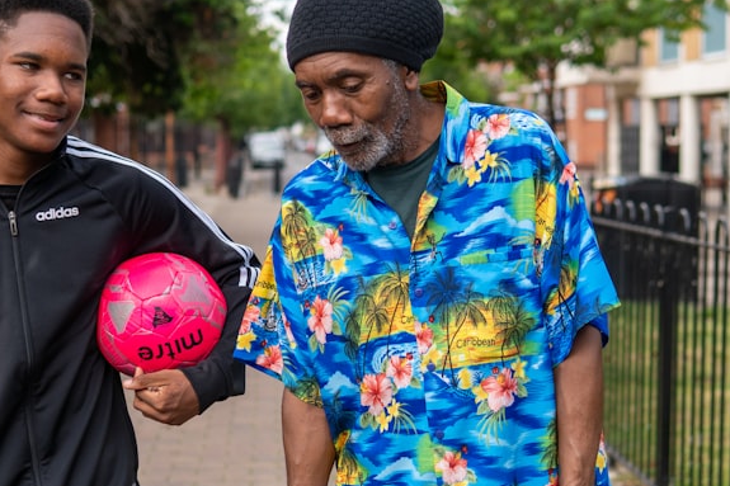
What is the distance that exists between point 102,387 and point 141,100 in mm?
18425

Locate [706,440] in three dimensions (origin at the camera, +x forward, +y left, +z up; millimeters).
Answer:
(8456, -2030, -1176)

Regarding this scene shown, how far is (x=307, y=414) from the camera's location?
2695 mm

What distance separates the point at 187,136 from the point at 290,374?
68723 mm

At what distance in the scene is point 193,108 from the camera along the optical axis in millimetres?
36872

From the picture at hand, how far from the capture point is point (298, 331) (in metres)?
2.68

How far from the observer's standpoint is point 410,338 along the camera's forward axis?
258 centimetres

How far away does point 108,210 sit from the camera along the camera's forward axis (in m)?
3.00

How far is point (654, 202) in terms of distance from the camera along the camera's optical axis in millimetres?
16270

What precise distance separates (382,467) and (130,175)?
0.88 m

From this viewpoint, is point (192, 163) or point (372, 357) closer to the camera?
point (372, 357)

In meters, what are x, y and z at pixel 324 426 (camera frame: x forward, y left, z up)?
(2.70, 0.08, -0.35)

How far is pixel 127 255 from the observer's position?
9.98 ft

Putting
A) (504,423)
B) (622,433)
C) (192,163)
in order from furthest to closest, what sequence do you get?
(192,163)
(622,433)
(504,423)

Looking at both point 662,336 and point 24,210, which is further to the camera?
point 662,336

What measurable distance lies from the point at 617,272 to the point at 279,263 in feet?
17.7

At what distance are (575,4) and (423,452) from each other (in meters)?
18.9

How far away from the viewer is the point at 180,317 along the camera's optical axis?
2.98m

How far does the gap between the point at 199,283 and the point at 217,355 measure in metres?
0.16

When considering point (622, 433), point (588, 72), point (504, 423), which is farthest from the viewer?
point (588, 72)

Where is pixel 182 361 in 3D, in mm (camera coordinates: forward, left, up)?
(3037, 387, -250)

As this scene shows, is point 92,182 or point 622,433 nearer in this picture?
point 92,182

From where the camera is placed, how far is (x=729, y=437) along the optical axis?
8811mm
